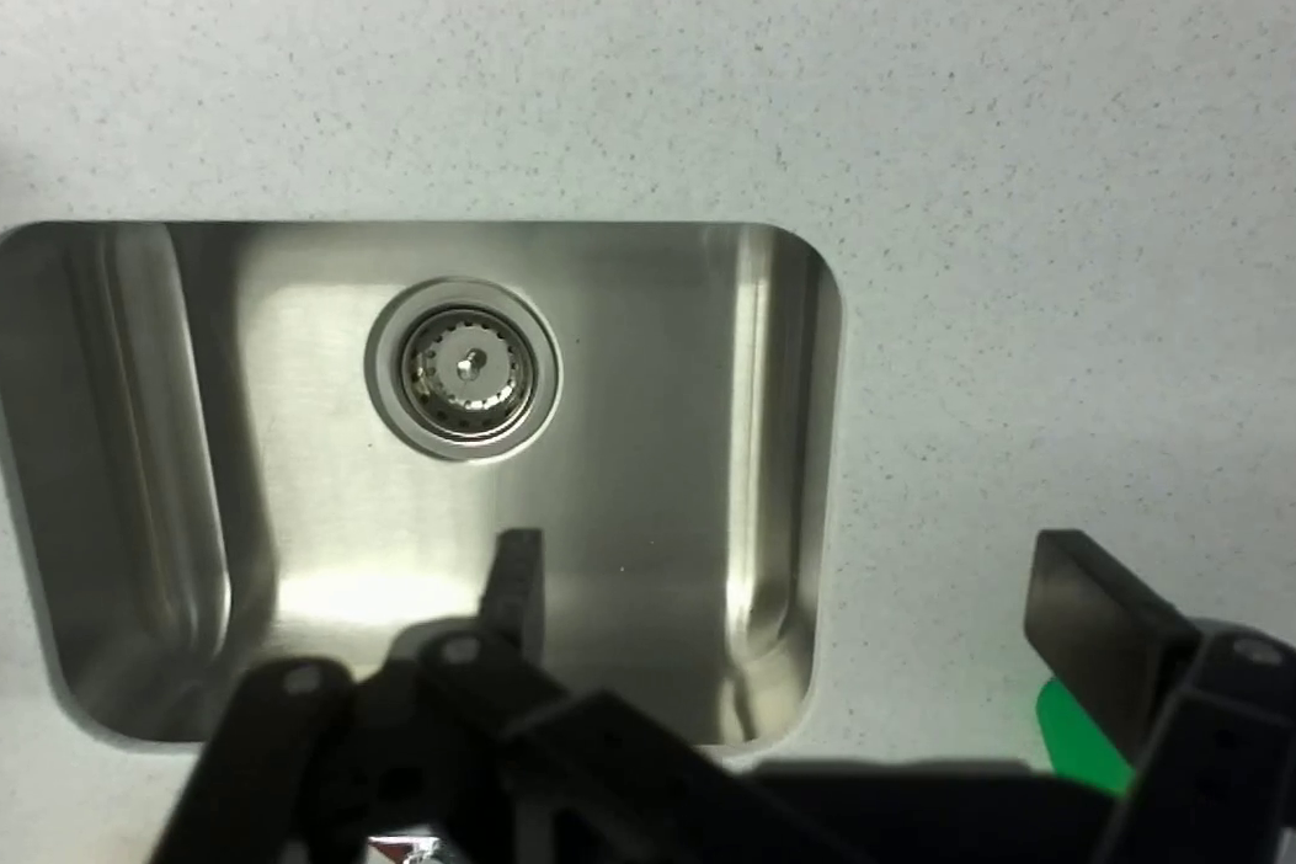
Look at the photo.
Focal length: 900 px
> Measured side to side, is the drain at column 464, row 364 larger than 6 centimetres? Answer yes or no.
yes
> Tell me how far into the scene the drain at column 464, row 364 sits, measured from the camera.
approx. 57.3 centimetres
